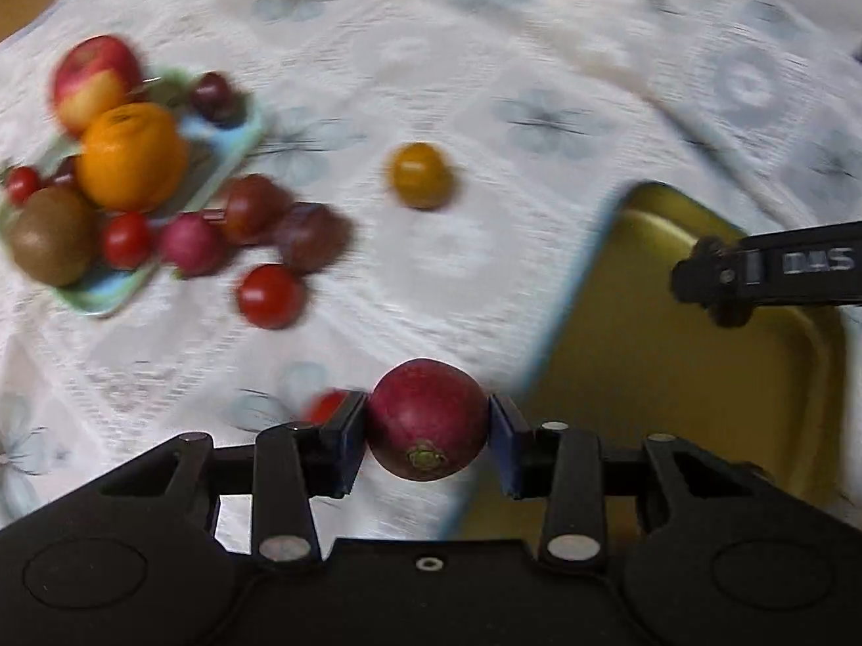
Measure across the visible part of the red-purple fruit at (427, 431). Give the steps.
Physical size ≈ 3.5 cm
Endpoints: (427, 359), (427, 481)
Apparent size = 481 − 359 = 122 px
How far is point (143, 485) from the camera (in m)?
0.07
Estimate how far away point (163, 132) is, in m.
0.24
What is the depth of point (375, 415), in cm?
13.3
